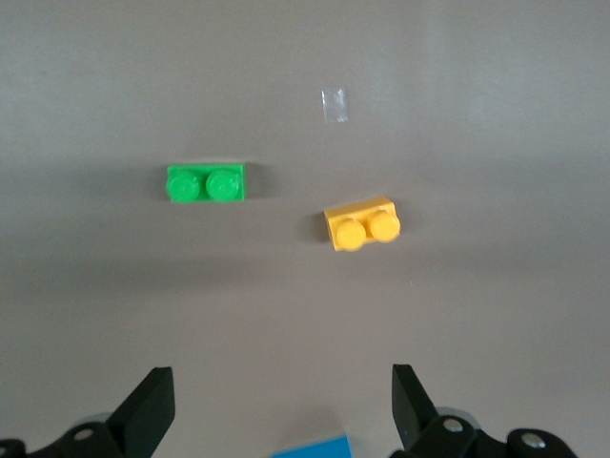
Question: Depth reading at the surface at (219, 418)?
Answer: The surface at (219, 418) sits about 42cm away.

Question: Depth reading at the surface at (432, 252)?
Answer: The surface at (432, 252) sits about 39cm away.

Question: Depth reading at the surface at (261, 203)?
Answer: The surface at (261, 203) sits about 36cm away.

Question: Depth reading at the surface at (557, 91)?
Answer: The surface at (557, 91) sits about 36cm away.

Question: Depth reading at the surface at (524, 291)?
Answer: The surface at (524, 291) sits about 41cm away.

